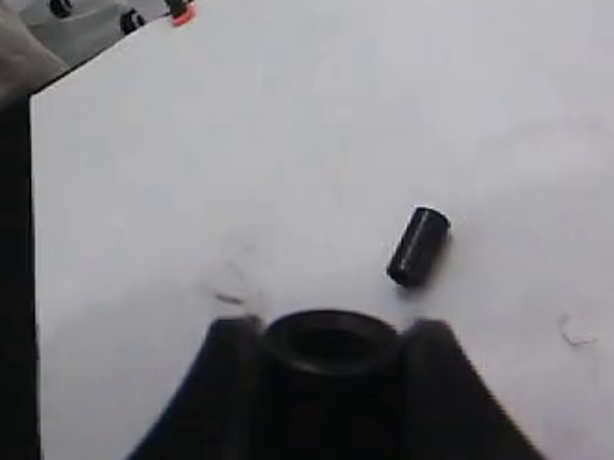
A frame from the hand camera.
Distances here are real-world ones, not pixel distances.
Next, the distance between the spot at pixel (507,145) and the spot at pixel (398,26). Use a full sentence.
From the spot at pixel (507,145) to the spot at pixel (398,26) it is 0.133 m.
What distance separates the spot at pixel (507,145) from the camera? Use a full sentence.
The depth of the spot at pixel (507,145) is 0.429 m.
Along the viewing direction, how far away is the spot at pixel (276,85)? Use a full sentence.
From the lens, the spot at pixel (276,85) is about 0.551 m away.
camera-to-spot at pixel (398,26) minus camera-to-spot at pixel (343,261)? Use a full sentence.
Along the optical axis, the spot at pixel (398,26) lies beyond the spot at pixel (343,261) by 0.091 m.
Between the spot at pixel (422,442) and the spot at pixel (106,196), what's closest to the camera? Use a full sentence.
Checking the spot at pixel (422,442) against the spot at pixel (106,196), the one with less depth is the spot at pixel (422,442).
